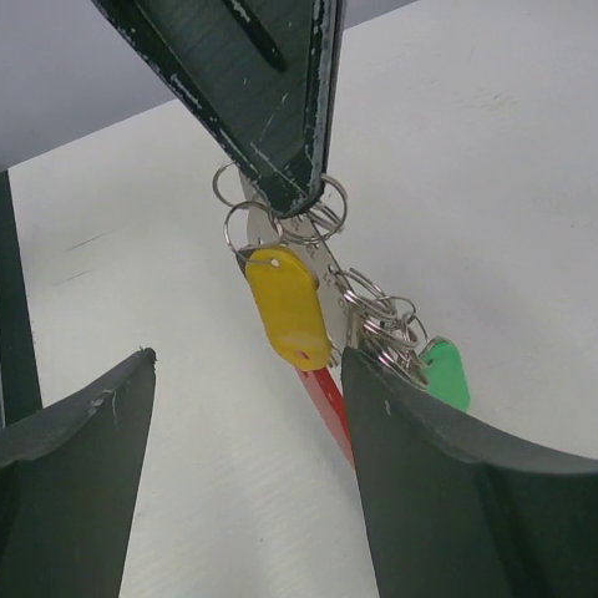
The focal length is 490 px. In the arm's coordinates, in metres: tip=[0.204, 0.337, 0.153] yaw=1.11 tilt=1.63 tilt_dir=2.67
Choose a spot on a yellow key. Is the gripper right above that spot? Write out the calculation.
Yellow key: at (283, 283)
Where the gripper would land: (307, 519)
Gap right in the image ≈ 0.014 m, ignoring height (the point only appears left of the landing spot because of the viewpoint)
Gap up in the image ≈ 0.009 m
Image right, in the arm's axes = (cos(yaw), sin(yaw)) = (cos(1.11), sin(1.11)) = (0.445, 0.896)
Image up, in the arm's axes = (-sin(yaw), cos(yaw)) = (-0.896, 0.445)
Move = gap right * image right + gap up * image up = 0.014 * (0.445, 0.896) + 0.009 * (-0.896, 0.445) = (-0.002, 0.017) m
New position = tip + move = (0.204, 0.337) + (-0.002, 0.017) = (0.202, 0.354) m
Length of the move = sqrt((-0.002)^2 + 0.017^2) = 0.017 m
Lined up (within 0.02 m)? 0.017 < 0.02, so yes
